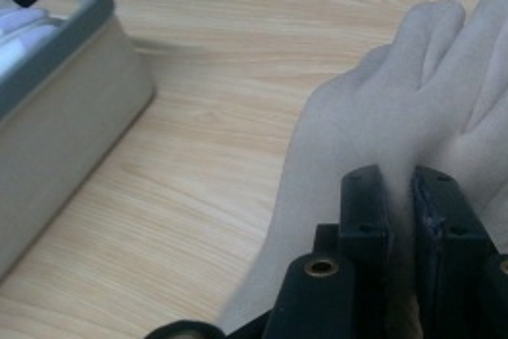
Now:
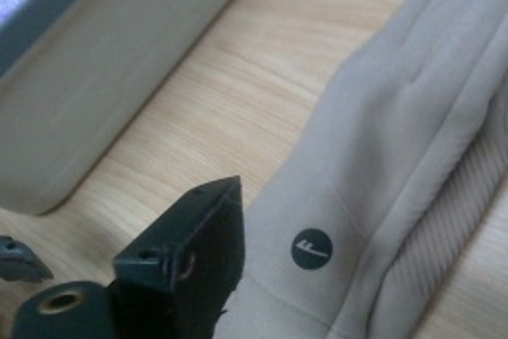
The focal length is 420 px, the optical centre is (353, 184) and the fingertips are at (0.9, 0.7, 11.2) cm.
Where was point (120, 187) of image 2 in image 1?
[16, 329]
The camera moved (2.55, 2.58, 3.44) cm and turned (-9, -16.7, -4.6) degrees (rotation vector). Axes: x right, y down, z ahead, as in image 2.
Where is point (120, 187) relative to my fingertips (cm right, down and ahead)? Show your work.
Match in image 1: (16, 329)
Lens distortion: small
Corrected for the turn = (16, 329) rotated by (9, 16.7, 4.6) degrees = (184, 224)
Disparity in x = 184 - 120 = 64 px
Pixels from centre = 184 - 353 = -169 px
Depth = (focal length * move right - pixels from centre * move ahead) / disparity = (420 * 2.55 - (-169) * 3.44) / 64 = (1071 - (-581.36)) / 64 = 1652.36 / 64 = 25.8 cm
Right of the camera = (x - centre x) * depth / focal length = (120 - 353) * 25.8 / 420 = -14.3 cm
Down from the camera = (y - centre y) * depth / focal length = (187 - 184) * 25.8 / 420 = 0.2 cm
Offset = (right, down, depth) - fingertips = (-14.3, 0.2, 25.8) - (0.9, 0.7, 11.2) = (-15.2, -0.5, 14.6) cm
Would the fingertips close on that exact spot? no
